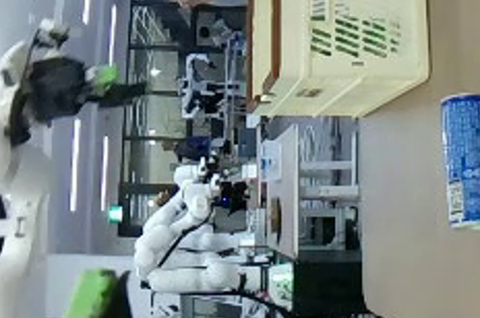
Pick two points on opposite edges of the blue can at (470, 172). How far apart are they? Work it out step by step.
Physical size ≈ 13.3 cm
Edges: (466, 95), (474, 227)
Size in pixels = sqrt((474 - 466)^2 + (227 - 95)^2) = 132 px
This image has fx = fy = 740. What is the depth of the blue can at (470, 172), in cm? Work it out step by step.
Depth = focal length * physical size / size in pixels = 740 * 13.3 / 132 = 74.6 cm
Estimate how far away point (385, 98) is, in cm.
109.1
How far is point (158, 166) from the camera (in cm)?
484.1
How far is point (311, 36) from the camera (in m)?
0.931
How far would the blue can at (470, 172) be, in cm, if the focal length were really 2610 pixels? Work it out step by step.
Depth = focal length * physical size / size in pixels = 2610 * 13.3 / 132 = 263.0 cm
